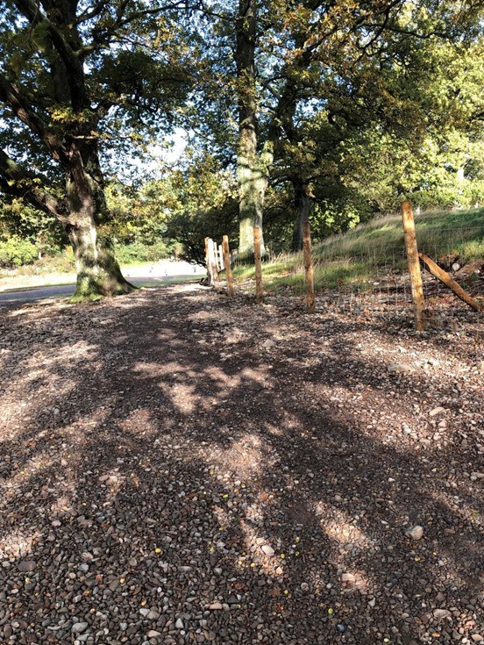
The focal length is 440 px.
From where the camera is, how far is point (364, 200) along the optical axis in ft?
82.1

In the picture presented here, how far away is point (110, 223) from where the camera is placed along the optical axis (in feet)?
42.2

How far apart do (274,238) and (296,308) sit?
1077 inches

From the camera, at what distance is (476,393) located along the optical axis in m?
4.27

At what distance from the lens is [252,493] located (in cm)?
323

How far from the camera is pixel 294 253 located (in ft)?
54.9

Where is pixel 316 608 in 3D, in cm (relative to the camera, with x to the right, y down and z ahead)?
(40, 155, 235)

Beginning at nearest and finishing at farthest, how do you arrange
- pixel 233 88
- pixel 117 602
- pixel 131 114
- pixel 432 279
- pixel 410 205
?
1. pixel 117 602
2. pixel 410 205
3. pixel 432 279
4. pixel 233 88
5. pixel 131 114

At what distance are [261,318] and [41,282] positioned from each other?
96.5 ft

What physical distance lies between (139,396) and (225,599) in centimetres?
283

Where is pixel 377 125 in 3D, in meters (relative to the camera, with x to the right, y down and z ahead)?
(5.41, -7.84, 17.51)

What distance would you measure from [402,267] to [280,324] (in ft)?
12.2

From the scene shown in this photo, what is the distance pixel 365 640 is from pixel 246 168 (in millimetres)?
16718

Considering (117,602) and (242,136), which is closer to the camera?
(117,602)

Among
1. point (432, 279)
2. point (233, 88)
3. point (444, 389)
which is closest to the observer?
point (444, 389)

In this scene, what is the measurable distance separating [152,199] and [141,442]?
9987 millimetres

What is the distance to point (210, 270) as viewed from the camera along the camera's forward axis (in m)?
14.5

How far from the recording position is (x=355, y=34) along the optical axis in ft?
34.5

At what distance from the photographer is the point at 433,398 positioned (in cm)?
429

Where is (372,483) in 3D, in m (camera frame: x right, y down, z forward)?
(0.97, 1.21, 3.24)

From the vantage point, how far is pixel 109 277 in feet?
43.0

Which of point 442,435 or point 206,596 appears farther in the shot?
point 442,435

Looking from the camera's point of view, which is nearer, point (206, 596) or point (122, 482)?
point (206, 596)
